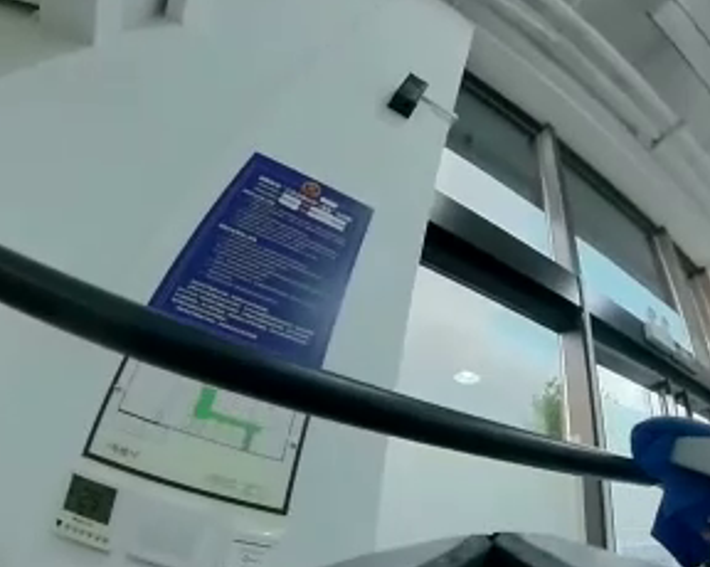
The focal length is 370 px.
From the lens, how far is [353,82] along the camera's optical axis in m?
1.203

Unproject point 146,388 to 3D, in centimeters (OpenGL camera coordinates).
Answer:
(-30.9, -13.8, -53.8)

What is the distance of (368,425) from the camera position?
0.188 metres

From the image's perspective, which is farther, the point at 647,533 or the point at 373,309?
the point at 647,533

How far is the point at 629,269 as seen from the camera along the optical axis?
234.4 centimetres

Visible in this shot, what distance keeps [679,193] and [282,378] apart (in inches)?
161.27

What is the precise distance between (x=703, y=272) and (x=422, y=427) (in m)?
4.735

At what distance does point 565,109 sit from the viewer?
253.8 cm

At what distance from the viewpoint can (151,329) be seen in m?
0.175

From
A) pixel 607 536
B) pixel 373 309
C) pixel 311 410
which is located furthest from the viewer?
pixel 607 536

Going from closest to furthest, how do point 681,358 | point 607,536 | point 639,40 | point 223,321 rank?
point 223,321 < point 607,536 < point 681,358 < point 639,40

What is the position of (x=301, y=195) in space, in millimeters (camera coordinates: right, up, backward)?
(-116, 187, -846)

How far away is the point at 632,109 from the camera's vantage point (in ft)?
8.170

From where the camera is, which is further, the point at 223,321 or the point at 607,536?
the point at 607,536

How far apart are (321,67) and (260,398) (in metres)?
1.238

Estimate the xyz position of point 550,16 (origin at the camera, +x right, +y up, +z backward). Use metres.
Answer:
(1.242, 2.056, -2.280)

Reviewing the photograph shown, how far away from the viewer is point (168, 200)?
0.728 metres

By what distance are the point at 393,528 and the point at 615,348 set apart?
4.687 feet

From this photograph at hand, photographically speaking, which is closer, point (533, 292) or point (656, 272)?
point (533, 292)

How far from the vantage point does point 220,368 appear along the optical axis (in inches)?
7.09

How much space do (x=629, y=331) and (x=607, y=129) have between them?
6.525 ft

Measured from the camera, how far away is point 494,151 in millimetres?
2324

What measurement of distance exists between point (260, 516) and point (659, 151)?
12.622ft
